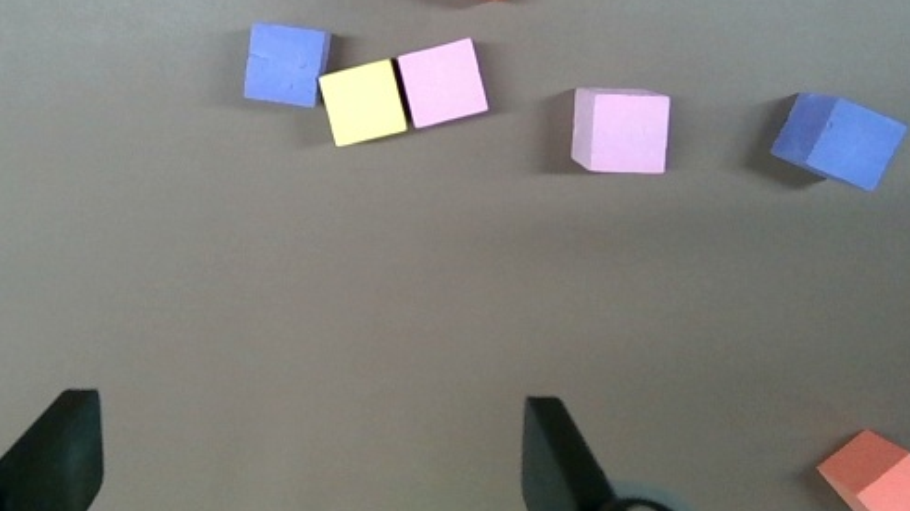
Input: After a 760 mm push forward along its pointing axis, is the end effector still shy of the pink block seen at 440,76? Answer in JSON.
Output: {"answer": false}
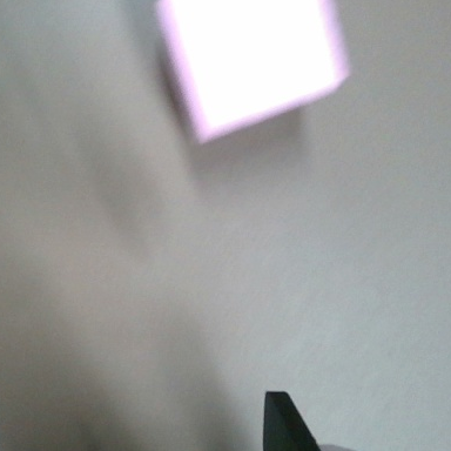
Input: After a 10 mm push forward along its pointing axis, is the end effector still shy of the pink block? Answer in JSON.
Output: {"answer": true}
